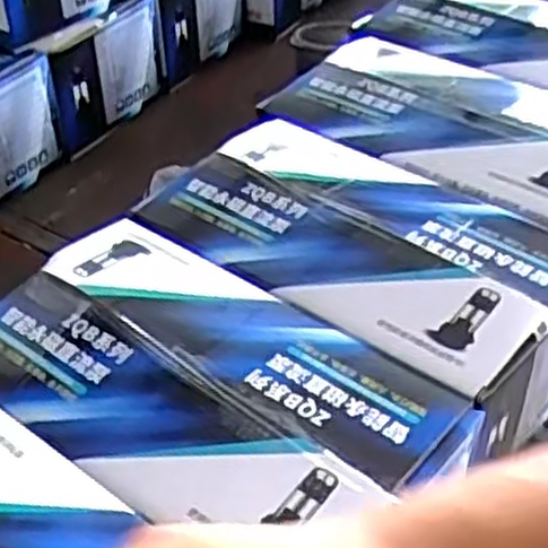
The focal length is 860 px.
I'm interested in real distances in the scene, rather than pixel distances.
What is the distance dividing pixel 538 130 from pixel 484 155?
0.265 ft

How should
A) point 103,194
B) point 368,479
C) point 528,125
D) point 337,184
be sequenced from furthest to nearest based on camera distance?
1. point 103,194
2. point 528,125
3. point 337,184
4. point 368,479

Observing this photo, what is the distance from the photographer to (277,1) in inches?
57.41

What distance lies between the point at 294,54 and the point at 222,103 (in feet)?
0.43

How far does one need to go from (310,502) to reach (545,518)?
0.918 feet

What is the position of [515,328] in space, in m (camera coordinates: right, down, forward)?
(0.203, 0.046, 0.733)

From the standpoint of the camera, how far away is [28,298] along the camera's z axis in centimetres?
75.4

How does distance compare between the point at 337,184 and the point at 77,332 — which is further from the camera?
the point at 337,184

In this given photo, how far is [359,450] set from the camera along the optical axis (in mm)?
627

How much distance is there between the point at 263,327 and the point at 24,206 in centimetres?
55.7

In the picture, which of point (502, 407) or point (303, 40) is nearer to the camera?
point (502, 407)

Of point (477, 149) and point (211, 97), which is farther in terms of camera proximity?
point (211, 97)

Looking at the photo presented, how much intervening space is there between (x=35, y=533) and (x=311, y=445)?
0.660 feet

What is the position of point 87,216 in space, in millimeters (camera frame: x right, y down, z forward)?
(-247, -76, 1139)

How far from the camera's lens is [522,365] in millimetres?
720

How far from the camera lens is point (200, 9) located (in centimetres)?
135.4

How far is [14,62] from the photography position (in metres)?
1.12

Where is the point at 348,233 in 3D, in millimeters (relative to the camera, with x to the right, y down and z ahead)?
(69, -37, 804)

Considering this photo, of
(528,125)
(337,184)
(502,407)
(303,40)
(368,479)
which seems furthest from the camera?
(303,40)

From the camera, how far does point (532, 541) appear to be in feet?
1.08

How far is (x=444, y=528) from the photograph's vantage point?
0.32 m

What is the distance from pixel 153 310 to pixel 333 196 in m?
0.23

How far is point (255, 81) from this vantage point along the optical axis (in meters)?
1.33
